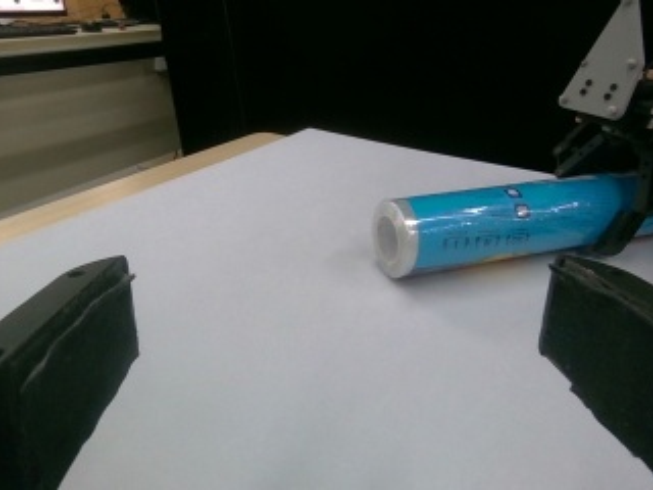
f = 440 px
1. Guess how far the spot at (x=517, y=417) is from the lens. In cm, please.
about 24.3 centimeters
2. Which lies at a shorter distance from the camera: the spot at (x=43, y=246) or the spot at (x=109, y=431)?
the spot at (x=109, y=431)
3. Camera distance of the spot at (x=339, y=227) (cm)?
about 42.0 centimeters
